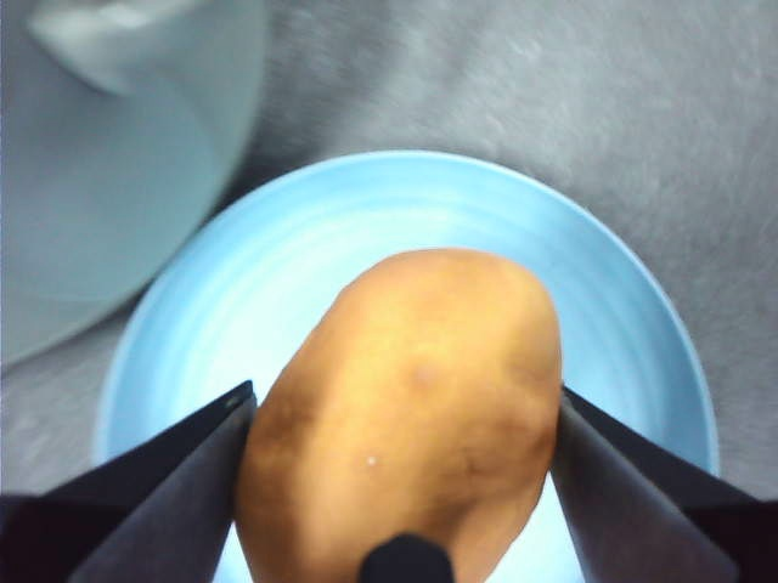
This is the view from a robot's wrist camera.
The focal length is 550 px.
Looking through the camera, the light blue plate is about 209mm away.
